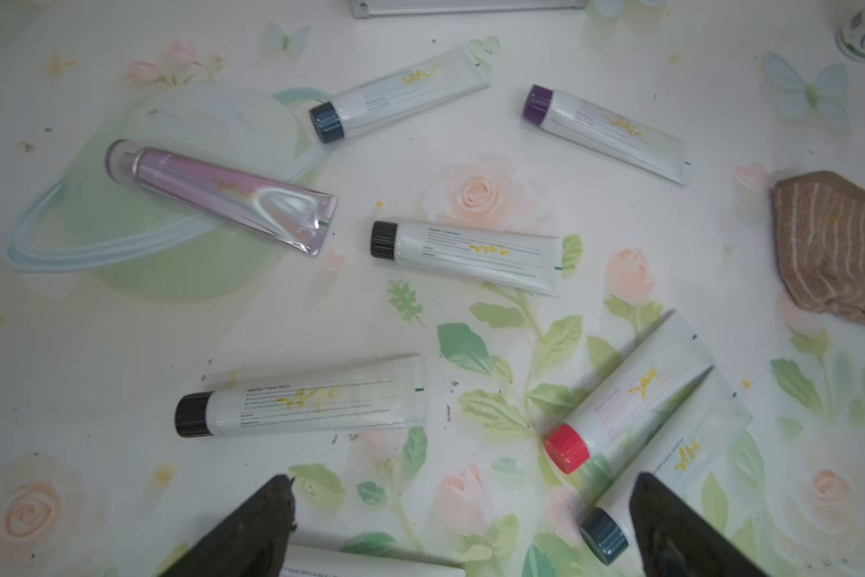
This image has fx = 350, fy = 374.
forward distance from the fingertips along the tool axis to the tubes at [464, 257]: 7.9 in
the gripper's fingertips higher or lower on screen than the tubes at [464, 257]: lower
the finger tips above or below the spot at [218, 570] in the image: above
